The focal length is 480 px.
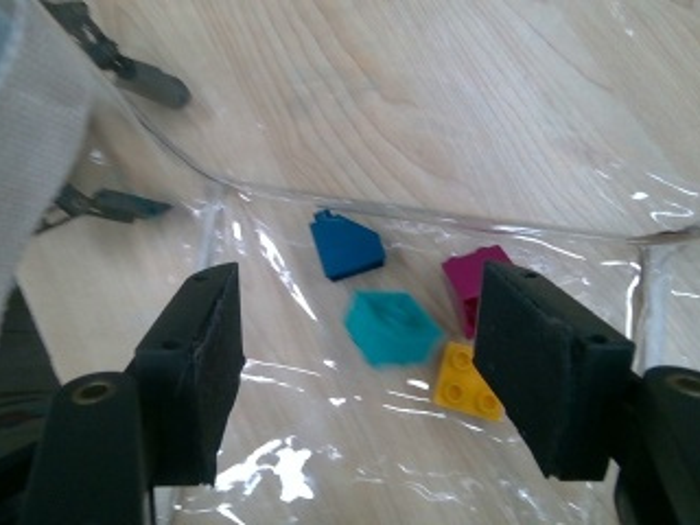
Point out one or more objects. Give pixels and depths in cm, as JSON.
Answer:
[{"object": "dark blue brick", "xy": [346, 243], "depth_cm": 23.4}, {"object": "yellow brick", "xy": [462, 383], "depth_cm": 23.2}, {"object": "magenta brick", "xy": [469, 272], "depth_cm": 24.1}, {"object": "teal brick", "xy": [392, 327], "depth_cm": 24.0}]

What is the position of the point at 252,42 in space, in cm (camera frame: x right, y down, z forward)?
(-5.9, -13.4, 28.5)

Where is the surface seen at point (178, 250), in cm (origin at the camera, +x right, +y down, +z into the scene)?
(-10.0, -0.7, 27.1)

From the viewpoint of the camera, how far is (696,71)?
0.879 ft

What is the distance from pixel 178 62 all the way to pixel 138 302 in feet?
0.490

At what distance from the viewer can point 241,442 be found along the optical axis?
10.05 inches

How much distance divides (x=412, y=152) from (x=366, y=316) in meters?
0.097

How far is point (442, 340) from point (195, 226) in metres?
0.153

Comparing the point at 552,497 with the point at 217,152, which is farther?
the point at 217,152

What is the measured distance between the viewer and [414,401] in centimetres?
25.4

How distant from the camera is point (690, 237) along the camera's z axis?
0.843ft

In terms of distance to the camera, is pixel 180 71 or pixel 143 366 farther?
pixel 180 71

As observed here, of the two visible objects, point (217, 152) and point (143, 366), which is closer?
point (143, 366)

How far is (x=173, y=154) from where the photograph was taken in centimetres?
27.9

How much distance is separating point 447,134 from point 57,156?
20.5 centimetres

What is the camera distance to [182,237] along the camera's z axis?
27.2 cm

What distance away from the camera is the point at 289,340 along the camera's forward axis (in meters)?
0.260

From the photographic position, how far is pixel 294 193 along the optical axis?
27.1 centimetres
